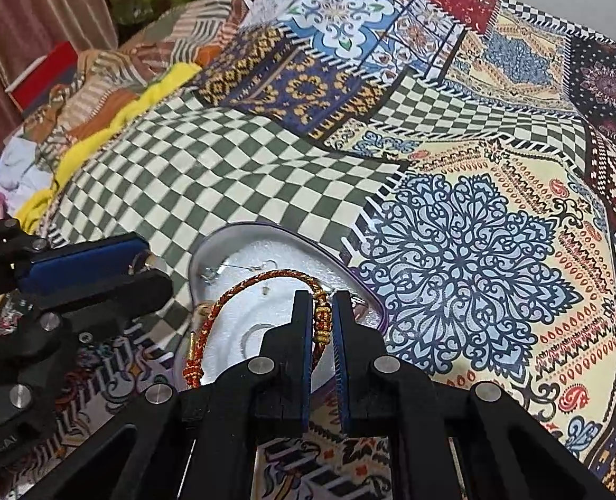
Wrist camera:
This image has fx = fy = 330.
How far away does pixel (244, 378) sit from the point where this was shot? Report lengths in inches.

3.0 inches

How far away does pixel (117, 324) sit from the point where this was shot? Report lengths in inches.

3.8 inches

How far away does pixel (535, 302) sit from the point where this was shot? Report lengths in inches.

5.5 inches

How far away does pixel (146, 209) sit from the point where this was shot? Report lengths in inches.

8.4 inches

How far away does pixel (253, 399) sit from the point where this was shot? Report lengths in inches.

2.9 inches

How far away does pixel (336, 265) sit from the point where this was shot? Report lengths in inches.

5.9 inches

